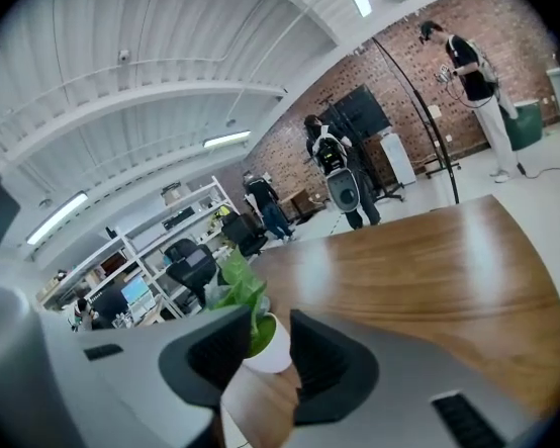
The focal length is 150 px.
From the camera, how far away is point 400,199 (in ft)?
6.20

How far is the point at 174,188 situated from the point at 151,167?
717 mm

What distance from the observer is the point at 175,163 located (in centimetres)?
291.1

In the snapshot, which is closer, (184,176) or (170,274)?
(170,274)

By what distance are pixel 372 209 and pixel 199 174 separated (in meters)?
3.85

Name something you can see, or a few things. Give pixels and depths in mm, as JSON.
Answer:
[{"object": "white pot", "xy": [275, 350], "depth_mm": 205}]

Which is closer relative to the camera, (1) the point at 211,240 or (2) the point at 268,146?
(1) the point at 211,240

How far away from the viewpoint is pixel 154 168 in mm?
2335

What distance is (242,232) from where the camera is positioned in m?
2.78

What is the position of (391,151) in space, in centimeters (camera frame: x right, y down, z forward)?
(185.0, -120.4, 208.7)

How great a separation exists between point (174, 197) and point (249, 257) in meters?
1.75

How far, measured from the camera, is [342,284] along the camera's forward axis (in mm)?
344

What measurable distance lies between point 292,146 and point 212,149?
193.7cm

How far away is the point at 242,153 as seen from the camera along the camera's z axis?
13.876 feet

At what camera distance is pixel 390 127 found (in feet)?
6.87

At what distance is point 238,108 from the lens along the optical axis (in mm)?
2680

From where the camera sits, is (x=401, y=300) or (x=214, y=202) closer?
(x=401, y=300)

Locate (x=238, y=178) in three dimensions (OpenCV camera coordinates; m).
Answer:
(-1.497, -1.644, 5.238)
